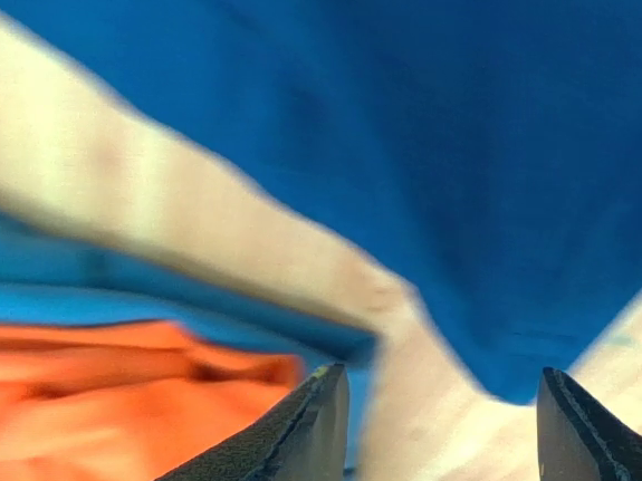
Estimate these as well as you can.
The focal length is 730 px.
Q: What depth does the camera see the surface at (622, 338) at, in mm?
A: 170
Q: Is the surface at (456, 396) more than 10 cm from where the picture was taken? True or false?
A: true
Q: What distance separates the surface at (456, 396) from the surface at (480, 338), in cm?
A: 3.6
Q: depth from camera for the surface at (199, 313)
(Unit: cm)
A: 21.4
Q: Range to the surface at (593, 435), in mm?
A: 98
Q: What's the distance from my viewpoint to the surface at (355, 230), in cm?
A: 18.6
